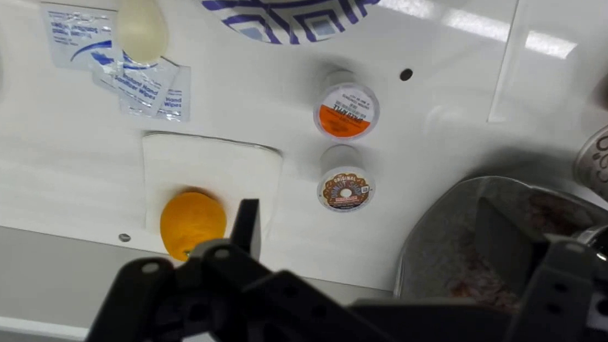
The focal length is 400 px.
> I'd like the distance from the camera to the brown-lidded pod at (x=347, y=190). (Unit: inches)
13.5
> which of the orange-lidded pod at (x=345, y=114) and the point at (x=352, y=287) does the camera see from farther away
point at (x=352, y=287)
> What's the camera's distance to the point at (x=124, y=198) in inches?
15.8
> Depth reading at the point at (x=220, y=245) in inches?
4.6
